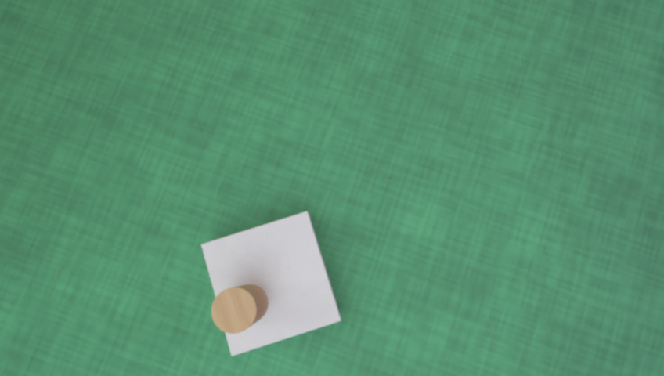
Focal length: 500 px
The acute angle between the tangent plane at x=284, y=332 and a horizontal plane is 0°.
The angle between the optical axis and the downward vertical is 9°.
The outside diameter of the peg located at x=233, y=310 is 3.0 centimetres.
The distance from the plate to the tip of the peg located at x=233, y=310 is 6.4 centimetres.
